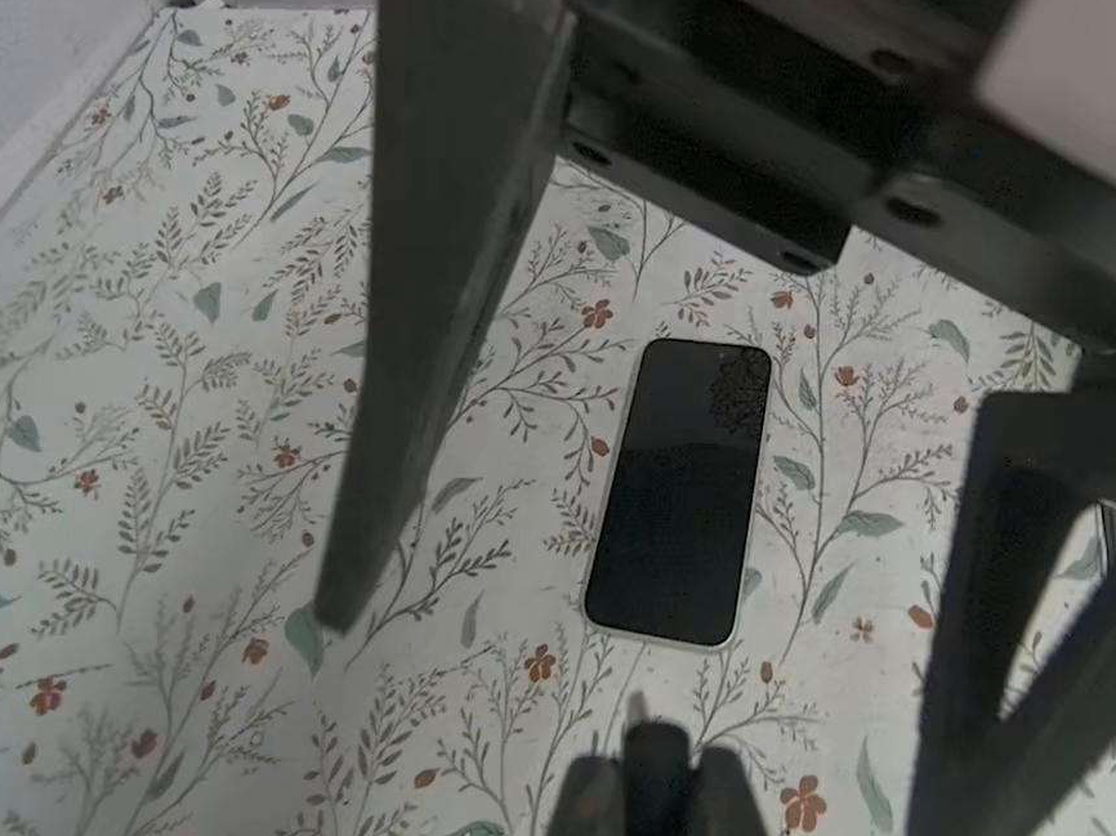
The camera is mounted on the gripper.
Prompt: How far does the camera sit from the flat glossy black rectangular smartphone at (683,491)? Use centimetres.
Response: 41.5 centimetres

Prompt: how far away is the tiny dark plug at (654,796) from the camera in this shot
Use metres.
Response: 0.086 metres

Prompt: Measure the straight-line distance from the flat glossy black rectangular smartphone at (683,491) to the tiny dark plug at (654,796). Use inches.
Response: 13.1 inches

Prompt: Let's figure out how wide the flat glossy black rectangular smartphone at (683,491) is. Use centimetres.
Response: 6.9 centimetres

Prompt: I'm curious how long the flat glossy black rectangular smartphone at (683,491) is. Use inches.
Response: 5.7 inches

